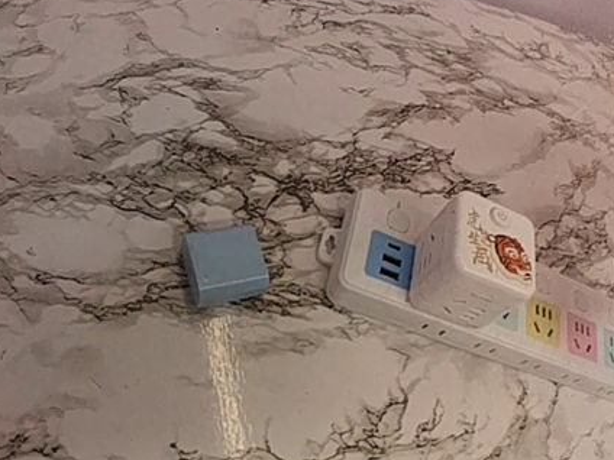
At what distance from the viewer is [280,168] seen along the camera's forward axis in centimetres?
35.3

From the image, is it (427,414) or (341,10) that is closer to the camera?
(427,414)

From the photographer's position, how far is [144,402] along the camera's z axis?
0.25 meters

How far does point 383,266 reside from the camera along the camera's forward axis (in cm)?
29.9

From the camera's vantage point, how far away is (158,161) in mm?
327

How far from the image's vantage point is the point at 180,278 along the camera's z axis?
290mm

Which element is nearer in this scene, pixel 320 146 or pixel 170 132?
pixel 170 132

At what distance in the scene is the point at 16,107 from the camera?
31.6 cm

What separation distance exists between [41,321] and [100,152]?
0.13 meters

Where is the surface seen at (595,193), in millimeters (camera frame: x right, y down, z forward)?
(314, -45, 470)

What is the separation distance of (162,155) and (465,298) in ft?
0.72

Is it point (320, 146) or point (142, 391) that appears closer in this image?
point (142, 391)

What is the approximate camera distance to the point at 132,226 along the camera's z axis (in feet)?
0.97

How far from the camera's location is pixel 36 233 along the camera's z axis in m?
0.28

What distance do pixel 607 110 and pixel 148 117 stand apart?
587 mm

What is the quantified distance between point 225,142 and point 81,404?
0.21 m

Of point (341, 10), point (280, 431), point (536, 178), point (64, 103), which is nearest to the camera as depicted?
point (280, 431)

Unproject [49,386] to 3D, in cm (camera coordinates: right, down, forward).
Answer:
(-14.1, 8.5, 23.4)

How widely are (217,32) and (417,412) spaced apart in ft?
1.15

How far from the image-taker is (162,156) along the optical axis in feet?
1.08

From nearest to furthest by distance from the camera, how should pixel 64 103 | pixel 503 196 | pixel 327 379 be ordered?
pixel 327 379
pixel 64 103
pixel 503 196

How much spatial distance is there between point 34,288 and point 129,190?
3.58 inches

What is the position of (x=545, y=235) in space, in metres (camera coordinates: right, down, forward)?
(0.215, 0.002, 0.408)
